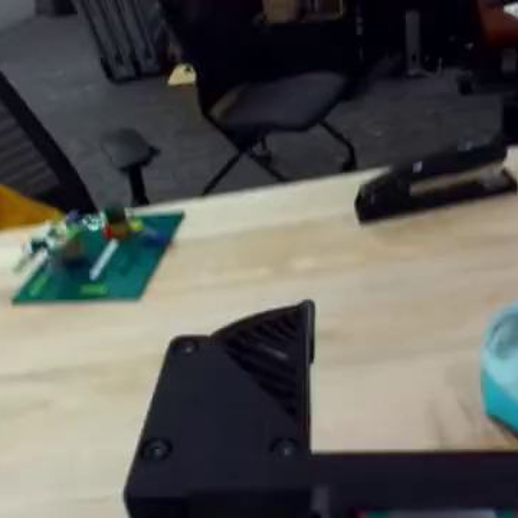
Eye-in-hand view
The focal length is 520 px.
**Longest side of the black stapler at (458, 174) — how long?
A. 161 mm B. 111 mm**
A.

